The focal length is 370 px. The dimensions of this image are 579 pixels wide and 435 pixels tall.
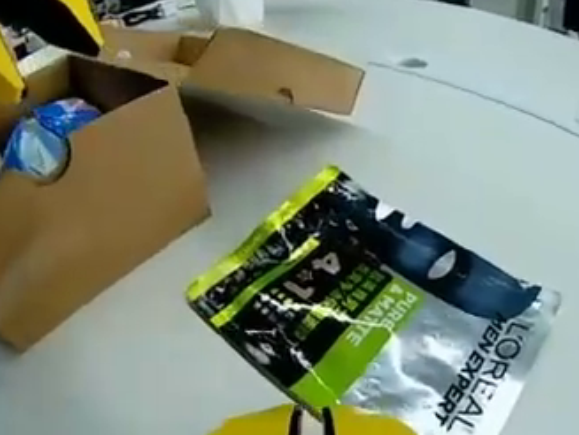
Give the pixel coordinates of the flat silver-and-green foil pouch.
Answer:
[367, 317]

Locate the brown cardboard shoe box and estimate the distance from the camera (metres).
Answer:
[80,206], 0.168 metres

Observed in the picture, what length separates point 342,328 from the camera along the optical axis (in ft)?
0.54

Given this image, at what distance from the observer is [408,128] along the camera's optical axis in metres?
0.30

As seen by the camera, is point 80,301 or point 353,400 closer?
point 353,400

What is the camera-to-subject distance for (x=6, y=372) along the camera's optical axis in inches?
6.32

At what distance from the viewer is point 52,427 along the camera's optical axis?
0.448 ft

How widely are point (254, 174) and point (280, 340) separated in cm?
14.0

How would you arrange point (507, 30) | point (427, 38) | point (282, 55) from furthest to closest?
1. point (507, 30)
2. point (427, 38)
3. point (282, 55)

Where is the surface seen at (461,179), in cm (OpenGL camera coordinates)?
(11.9, 2.8, -24.1)

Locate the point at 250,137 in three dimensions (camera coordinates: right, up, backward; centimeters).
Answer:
(-3.3, 6.9, -31.2)

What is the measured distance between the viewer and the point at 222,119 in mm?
345

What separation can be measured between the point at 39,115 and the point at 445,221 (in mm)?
291

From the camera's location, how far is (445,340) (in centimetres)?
15.3

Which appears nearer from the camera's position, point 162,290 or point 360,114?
point 162,290

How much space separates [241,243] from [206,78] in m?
0.10

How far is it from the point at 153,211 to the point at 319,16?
2.120 feet

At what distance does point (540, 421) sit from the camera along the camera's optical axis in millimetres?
115

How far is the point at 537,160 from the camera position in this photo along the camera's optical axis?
0.831 ft
